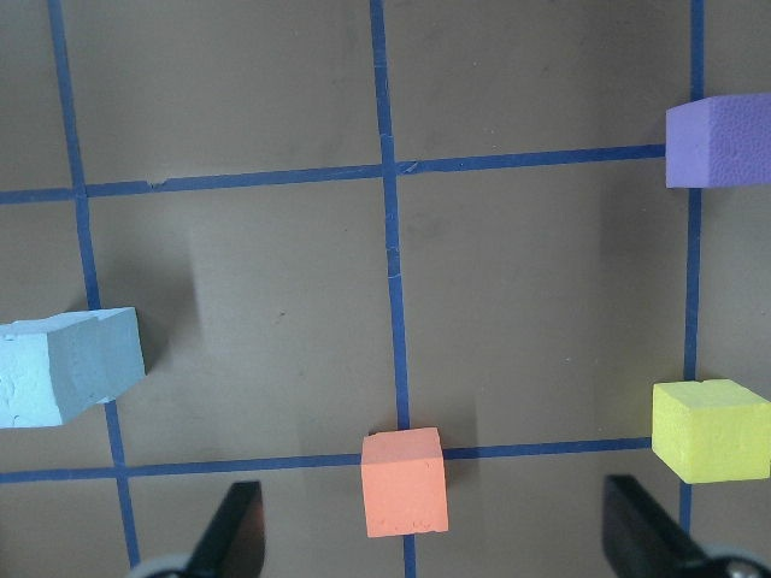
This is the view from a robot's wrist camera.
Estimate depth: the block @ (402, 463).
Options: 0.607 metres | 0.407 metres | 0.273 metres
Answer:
0.407 metres
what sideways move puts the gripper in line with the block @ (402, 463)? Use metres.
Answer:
Left 0.002 metres
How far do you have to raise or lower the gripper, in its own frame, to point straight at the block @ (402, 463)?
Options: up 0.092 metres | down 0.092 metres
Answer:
down 0.092 metres
